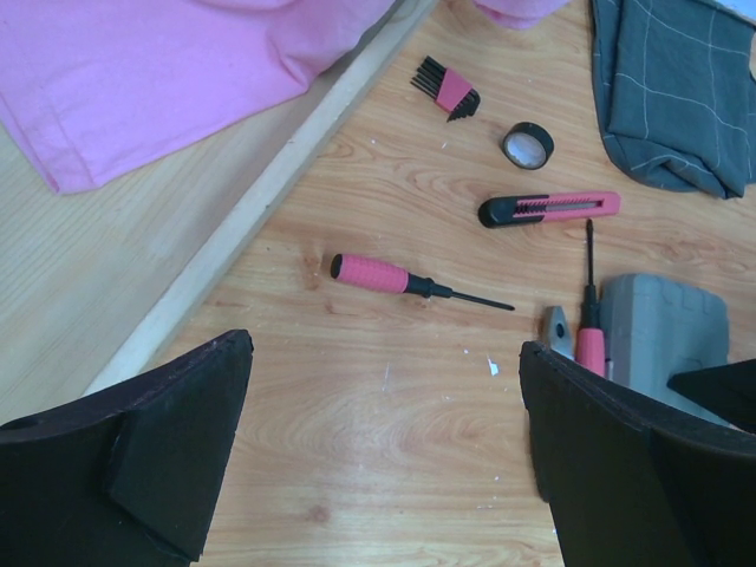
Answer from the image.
Query: Which gripper side, right or left, should face away from the long screwdriver at (592,354) for a sideways push, as the camera sees it?
Result: Left.
Query: From the camera's view, which side of the gripper, right or left, is opposite the side the long screwdriver at (592,354) is on?
Result: Left.
